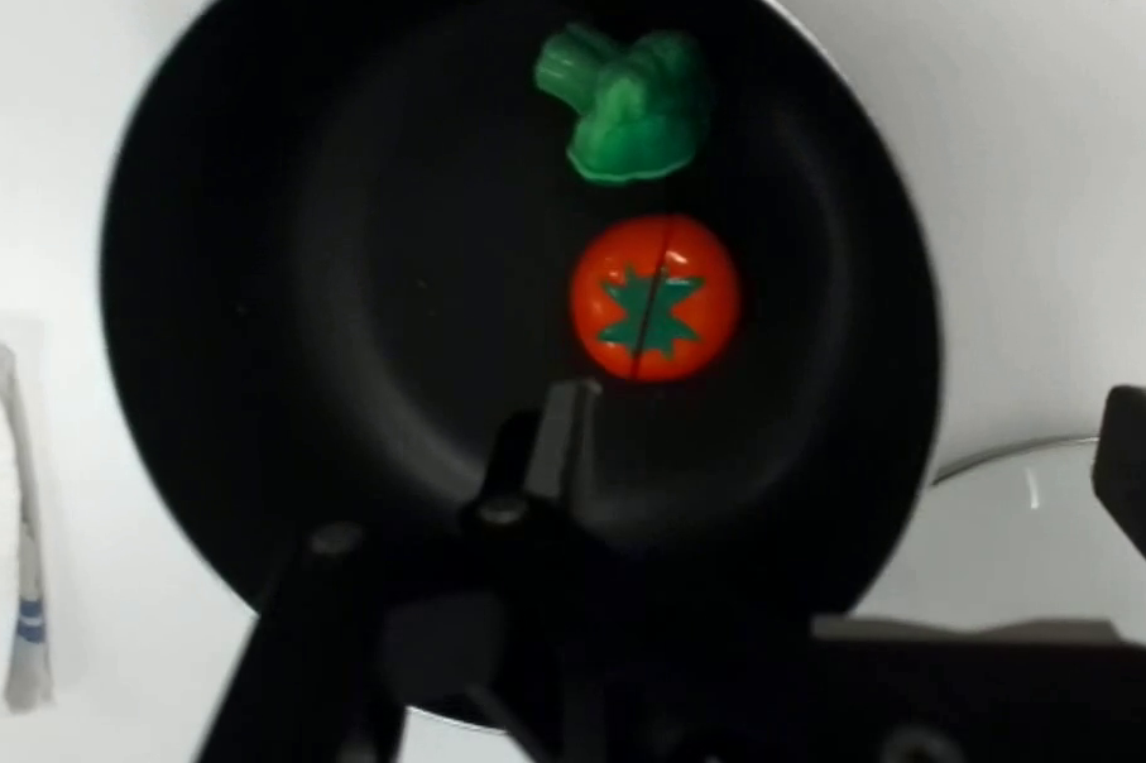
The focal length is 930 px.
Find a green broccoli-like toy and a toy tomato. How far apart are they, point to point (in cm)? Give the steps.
Green broccoli-like toy: pixel (634, 89), depth ≈ 28.7 cm
Toy tomato: pixel (657, 281), depth ≈ 30.4 cm
Offset across the image ≈ 5.9 cm
Depth offset = 30.4 - 28.7 = 1.7 cm
Distance = sqrt(offset across the image^2 + depth offset^2) = sqrt(5.9^2 + 1.7^2) = 6.1 cm
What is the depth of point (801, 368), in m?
0.335
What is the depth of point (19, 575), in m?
0.428
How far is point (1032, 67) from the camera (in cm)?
31.3
